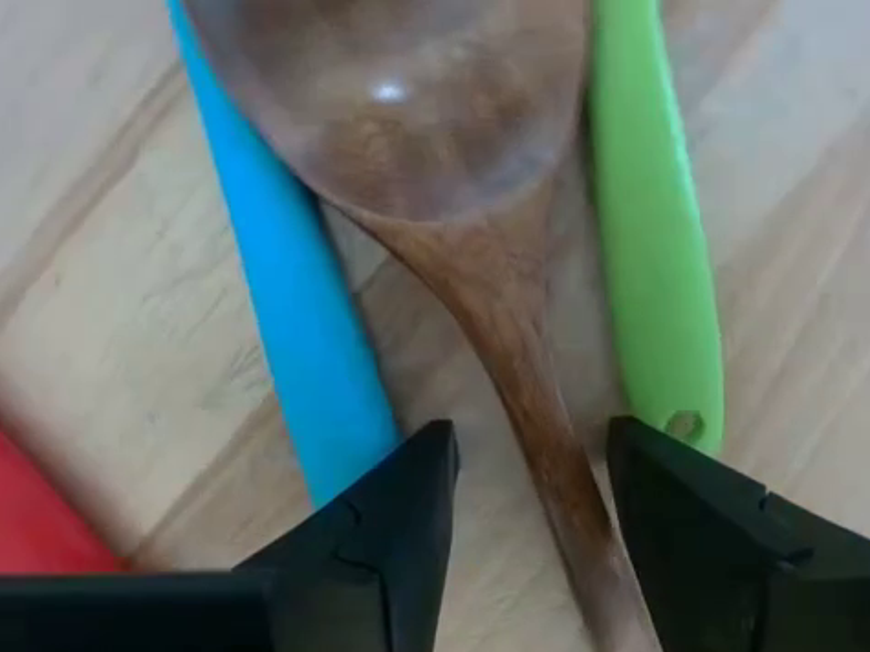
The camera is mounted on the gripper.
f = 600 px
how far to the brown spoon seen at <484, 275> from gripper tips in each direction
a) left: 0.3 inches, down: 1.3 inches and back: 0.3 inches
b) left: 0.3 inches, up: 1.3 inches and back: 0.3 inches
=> b
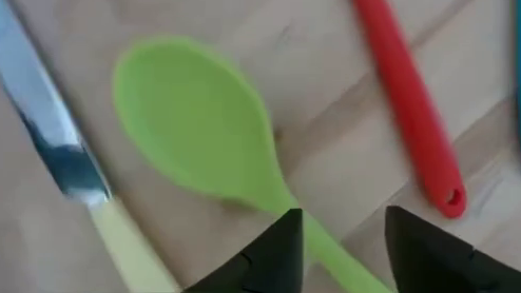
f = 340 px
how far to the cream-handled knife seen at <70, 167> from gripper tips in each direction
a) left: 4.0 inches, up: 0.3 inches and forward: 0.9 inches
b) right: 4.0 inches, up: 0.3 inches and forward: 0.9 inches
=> a
